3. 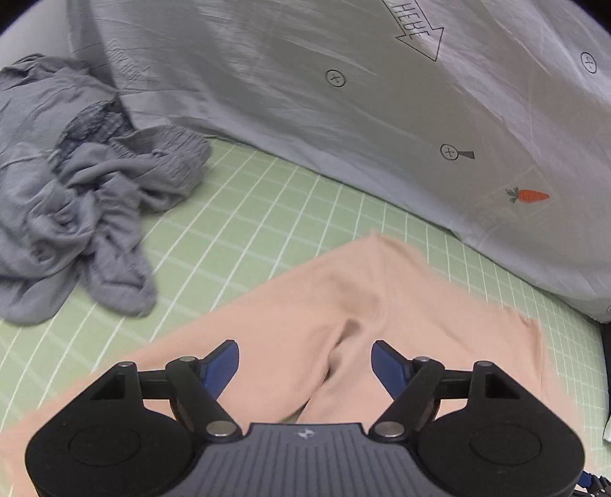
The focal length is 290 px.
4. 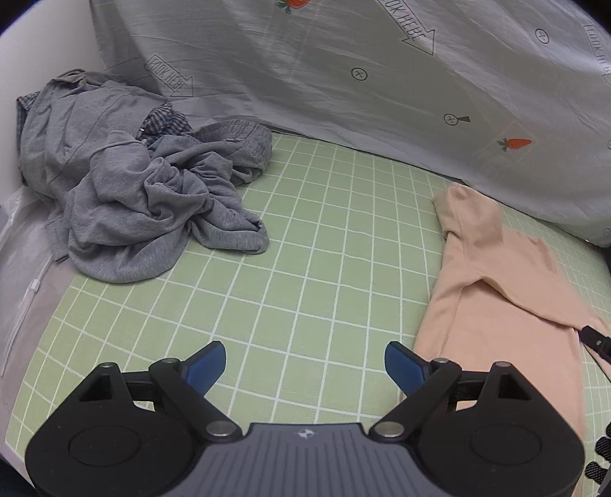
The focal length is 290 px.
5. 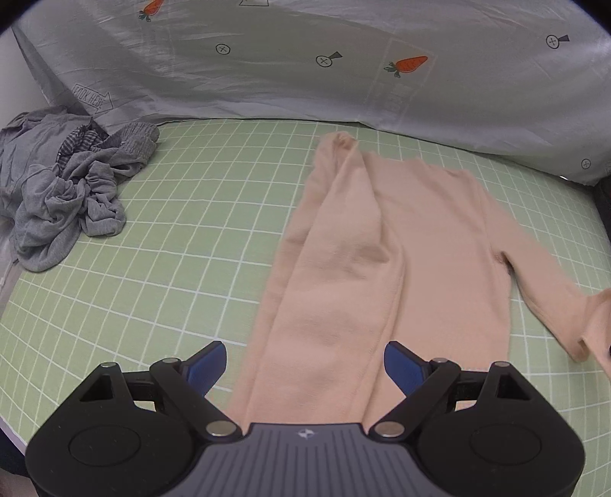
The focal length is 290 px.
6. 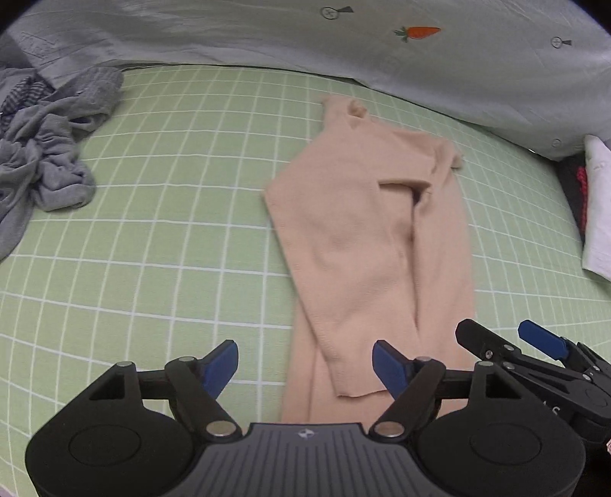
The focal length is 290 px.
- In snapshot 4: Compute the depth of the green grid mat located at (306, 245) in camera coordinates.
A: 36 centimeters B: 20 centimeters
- A
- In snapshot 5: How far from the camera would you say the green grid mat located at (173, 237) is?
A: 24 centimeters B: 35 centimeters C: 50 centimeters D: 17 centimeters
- B
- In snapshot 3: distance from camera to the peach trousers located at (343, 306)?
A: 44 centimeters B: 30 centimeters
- B
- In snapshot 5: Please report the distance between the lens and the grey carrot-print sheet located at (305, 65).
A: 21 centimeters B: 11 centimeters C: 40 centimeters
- C
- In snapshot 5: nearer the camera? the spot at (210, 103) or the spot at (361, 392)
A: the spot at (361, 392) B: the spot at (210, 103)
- A
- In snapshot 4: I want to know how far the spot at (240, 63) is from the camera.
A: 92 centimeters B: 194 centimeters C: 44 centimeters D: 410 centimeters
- C
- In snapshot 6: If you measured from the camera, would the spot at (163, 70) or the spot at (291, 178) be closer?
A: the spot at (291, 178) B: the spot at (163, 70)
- A
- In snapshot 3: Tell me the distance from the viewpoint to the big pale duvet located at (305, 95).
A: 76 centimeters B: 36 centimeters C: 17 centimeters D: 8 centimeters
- B
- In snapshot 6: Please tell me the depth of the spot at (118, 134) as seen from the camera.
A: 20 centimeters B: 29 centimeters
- B
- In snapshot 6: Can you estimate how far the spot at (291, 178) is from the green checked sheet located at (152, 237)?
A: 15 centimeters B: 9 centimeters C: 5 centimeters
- A
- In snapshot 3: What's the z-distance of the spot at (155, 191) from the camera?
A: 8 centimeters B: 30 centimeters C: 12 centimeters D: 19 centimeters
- B
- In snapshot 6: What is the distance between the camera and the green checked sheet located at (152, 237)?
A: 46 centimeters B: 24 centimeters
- B
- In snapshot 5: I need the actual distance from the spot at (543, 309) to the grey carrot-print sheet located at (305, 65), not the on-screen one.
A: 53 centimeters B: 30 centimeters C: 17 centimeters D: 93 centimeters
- A
